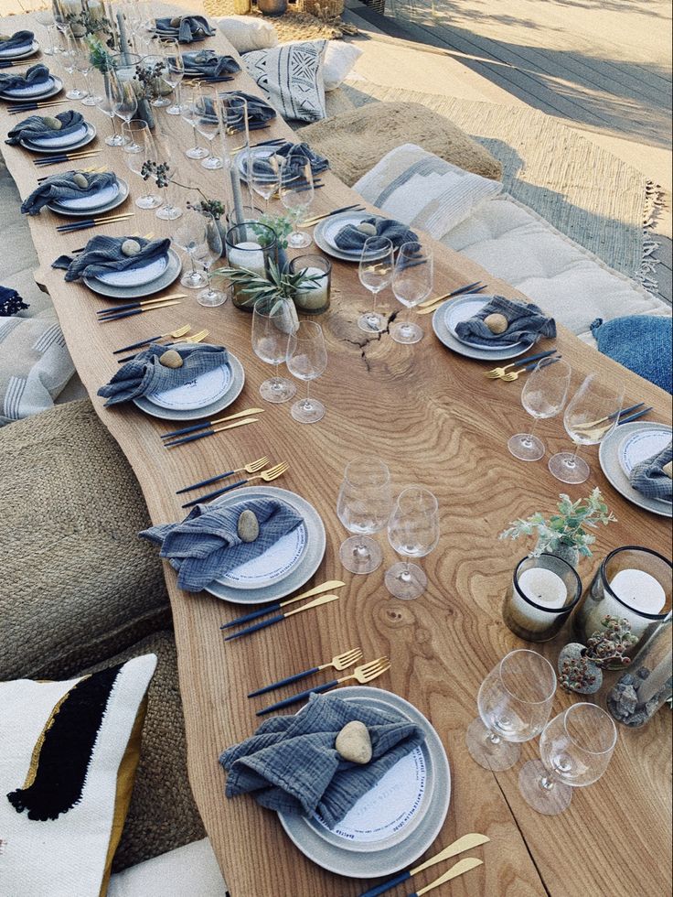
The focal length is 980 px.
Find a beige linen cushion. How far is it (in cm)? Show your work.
Position in the image: (389, 134)
Opposite edges: (297, 134), (500, 165)
Apparent size = √((500 - 297)² + (165 - 134)²) = 205 px
Real size ≈ 69.4 cm
Distance = focal length × real size / apparent size = 980 × 69.4 / 205 = 331.8 cm
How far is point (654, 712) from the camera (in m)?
1.376
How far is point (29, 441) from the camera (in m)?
2.128
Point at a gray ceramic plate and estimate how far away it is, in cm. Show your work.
Position in the image: (416, 834)
Opposite edges: (347, 874), (425, 718)
Apparent size = √((425 - 347)² + (874 - 718)²) = 174 px
Real size ≈ 23.0 cm
Distance = focal length × real size / apparent size = 980 × 23.0 / 174 = 129.5 cm
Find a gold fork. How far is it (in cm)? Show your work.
Position in the image: (356, 675)
Opposite edges: (257, 713), (389, 663)
Apparent size = √((389 - 257)² + (713 - 663)²) = 141 px
Real size ≈ 20.9 cm
Distance = focal length × real size / apparent size = 980 × 20.9 / 141 = 145.3 cm
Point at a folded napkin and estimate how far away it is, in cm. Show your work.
Position in the image: (315, 759)
Opposite edges: (227, 781), (422, 733)
Apparent size = √((422 - 227)² + (781 - 733)²) = 201 px
Real size ≈ 27.2 cm
Distance = focal length × real size / apparent size = 980 × 27.2 / 201 = 132.6 cm
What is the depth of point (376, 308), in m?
2.056
